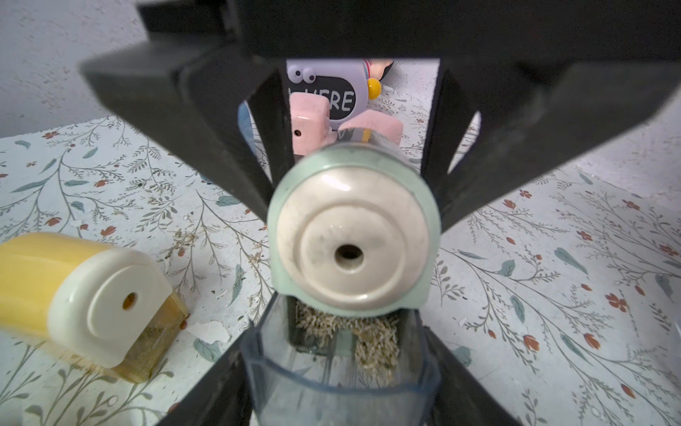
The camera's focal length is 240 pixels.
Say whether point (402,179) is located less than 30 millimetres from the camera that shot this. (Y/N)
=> N.
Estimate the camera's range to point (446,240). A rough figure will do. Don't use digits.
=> Two hundred fifty-nine millimetres.
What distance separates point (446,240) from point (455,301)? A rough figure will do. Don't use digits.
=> Sixty-seven millimetres.
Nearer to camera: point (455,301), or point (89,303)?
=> Point (89,303).
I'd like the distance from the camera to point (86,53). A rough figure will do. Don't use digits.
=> Three hundred seventy-nine millimetres.
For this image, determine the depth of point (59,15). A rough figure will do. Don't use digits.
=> Three hundred forty-two millimetres.
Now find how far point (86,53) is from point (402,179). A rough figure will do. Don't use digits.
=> Five hundred sixty-eight millimetres.
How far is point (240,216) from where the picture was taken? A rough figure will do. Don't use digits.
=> Two hundred sixty millimetres.
